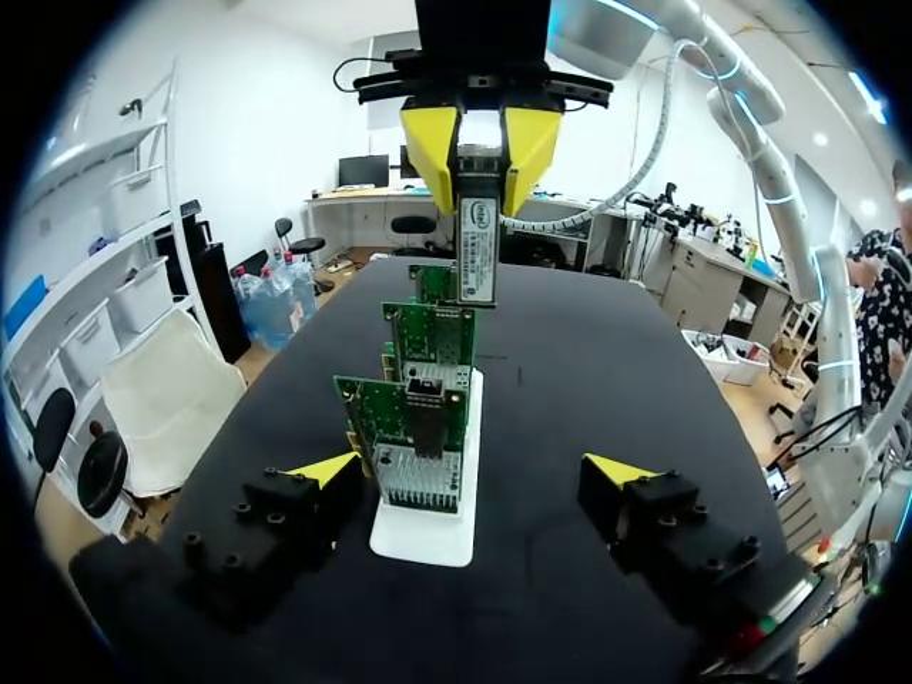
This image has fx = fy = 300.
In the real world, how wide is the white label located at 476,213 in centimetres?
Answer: 1.4 centimetres
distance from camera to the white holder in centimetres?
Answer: 19.8 centimetres
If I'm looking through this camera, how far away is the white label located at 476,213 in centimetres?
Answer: 10.9 centimetres
